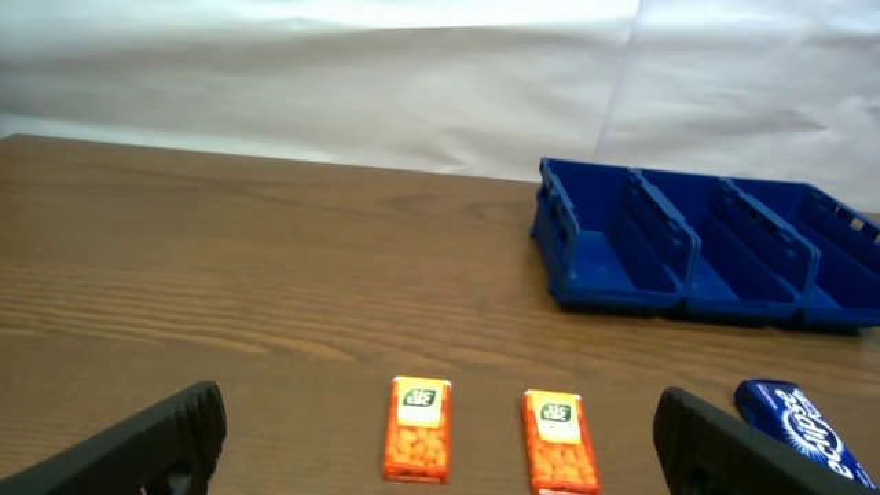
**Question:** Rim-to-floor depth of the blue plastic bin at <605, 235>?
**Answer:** 3.2 inches

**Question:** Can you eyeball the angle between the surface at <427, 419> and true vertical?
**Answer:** 88 deg

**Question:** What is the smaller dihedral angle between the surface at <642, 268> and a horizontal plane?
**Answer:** 89 deg

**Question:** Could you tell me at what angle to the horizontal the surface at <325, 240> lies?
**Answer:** 0 deg

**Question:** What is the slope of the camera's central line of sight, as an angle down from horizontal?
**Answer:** 32 deg

